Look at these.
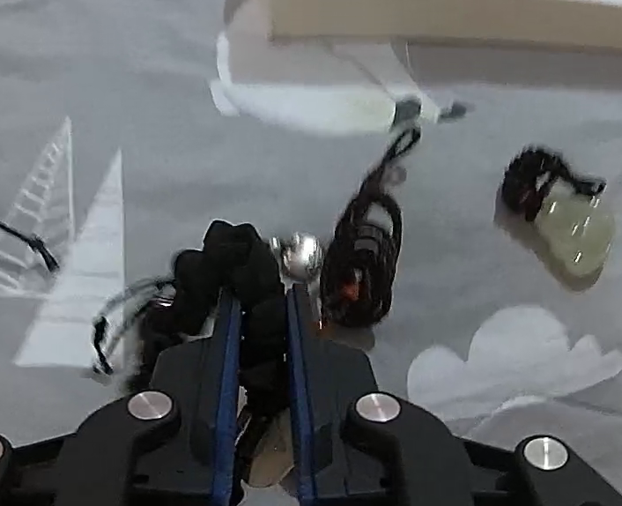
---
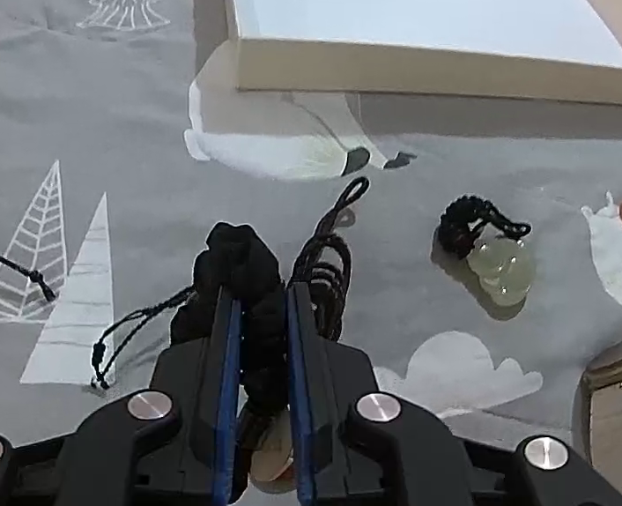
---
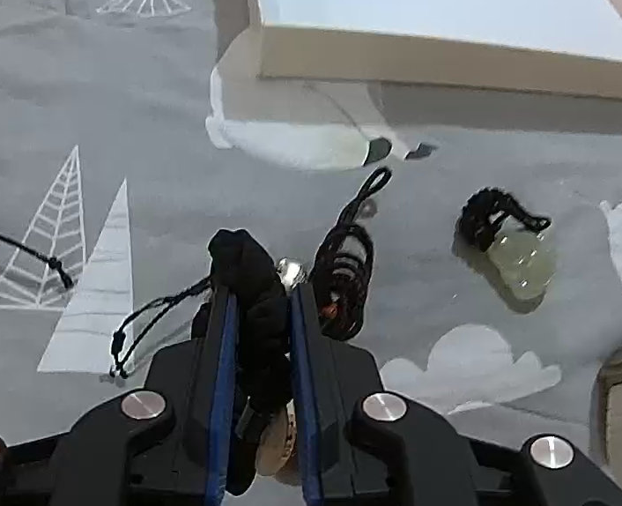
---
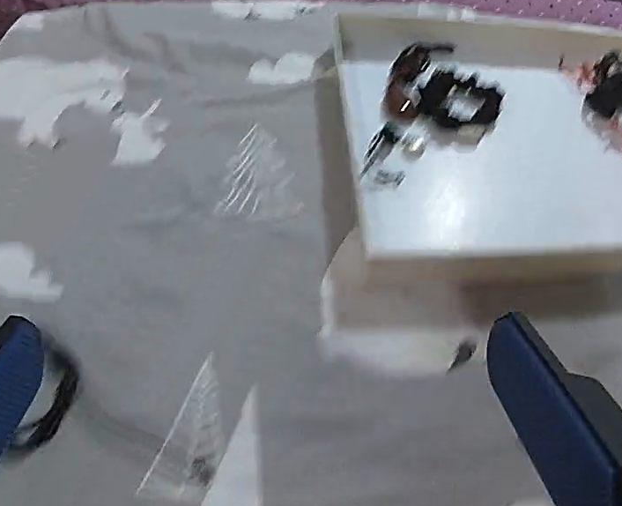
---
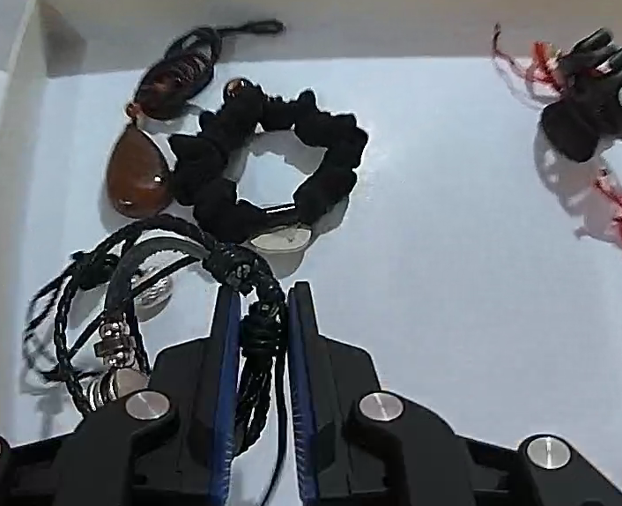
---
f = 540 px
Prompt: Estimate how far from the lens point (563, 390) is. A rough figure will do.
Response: ~18 cm

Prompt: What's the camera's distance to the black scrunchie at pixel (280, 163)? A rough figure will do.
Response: ~20 cm

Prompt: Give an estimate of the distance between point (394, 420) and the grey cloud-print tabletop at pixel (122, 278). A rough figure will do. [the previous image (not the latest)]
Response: ~17 cm

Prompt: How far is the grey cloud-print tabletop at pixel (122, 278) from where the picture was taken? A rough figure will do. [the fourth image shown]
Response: ~30 cm

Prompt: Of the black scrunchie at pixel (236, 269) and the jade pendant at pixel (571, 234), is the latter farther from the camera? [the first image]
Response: yes

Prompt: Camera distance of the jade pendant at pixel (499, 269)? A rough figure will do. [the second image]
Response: ~23 cm

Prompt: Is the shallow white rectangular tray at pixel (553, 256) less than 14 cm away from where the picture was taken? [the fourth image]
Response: no

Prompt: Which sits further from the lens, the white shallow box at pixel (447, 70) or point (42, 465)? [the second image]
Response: the white shallow box at pixel (447, 70)

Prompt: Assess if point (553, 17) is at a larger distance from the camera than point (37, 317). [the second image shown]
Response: yes

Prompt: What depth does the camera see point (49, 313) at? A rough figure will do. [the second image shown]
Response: ~19 cm

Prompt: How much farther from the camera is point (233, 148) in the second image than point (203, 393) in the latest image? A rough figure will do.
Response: 16 cm

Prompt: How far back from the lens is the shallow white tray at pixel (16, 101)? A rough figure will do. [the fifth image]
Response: ~17 cm

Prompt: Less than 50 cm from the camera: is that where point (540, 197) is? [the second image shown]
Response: yes

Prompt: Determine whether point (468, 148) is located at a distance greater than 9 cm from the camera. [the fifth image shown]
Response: yes

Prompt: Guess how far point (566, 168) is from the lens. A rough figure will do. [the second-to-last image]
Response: ~38 cm

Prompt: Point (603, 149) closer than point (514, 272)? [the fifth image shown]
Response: no

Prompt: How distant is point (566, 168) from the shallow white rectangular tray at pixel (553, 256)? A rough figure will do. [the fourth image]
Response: ~11 cm

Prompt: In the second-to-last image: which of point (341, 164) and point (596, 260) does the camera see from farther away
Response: point (341, 164)

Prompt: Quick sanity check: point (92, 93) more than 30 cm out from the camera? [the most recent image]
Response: no

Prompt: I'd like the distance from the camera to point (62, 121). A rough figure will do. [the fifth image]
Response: ~20 cm

